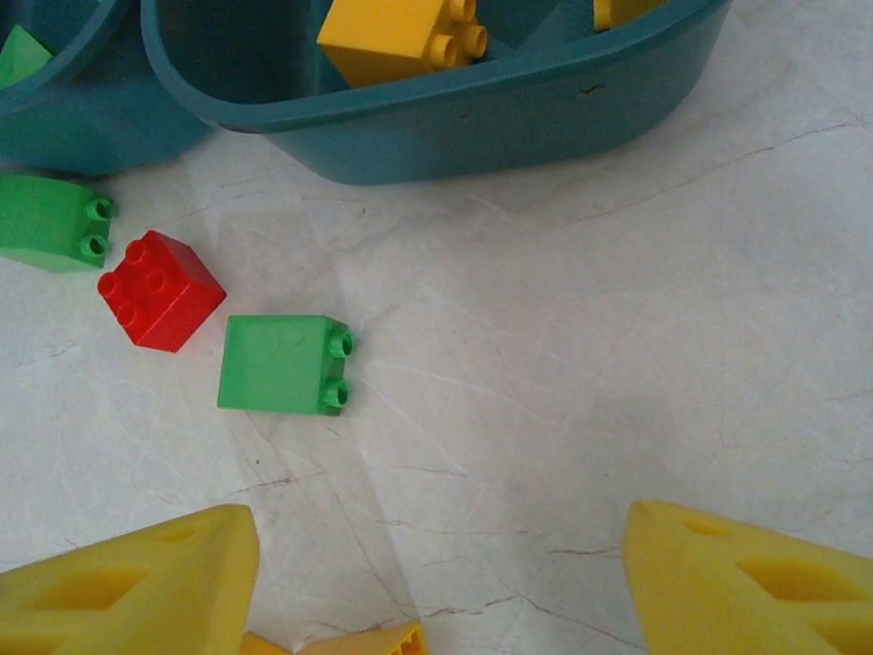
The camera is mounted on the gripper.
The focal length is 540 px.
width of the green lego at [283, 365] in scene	4.0 cm
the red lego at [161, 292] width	3.5 cm
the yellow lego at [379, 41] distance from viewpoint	16.1 cm
